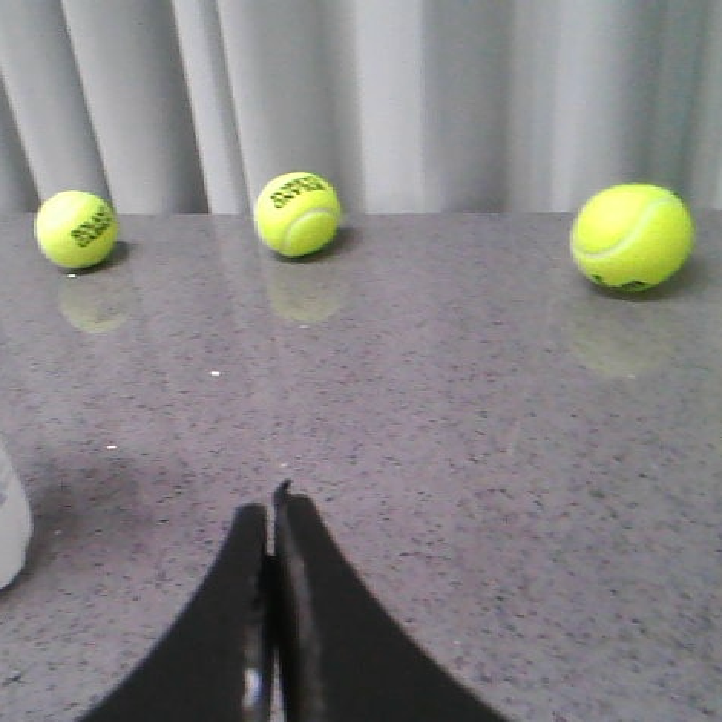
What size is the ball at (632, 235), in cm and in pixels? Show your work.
Actual size ≈ 6.4 cm
Endpoints: (632, 184), (632, 290)
Size in pixels = 290 − 184 = 106 px
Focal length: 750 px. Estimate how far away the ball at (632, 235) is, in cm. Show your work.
Distance = focal length × actual size ÷ size in pixels = 750 × 6.4 ÷ 106 = 45.3 cm
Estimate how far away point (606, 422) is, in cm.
38.3
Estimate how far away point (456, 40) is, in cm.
58.6
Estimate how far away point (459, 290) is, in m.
0.525
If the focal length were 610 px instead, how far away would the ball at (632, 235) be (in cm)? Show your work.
Distance = focal length × actual size ÷ size in pixels = 610 × 6.4 ÷ 106 = 36.8 cm
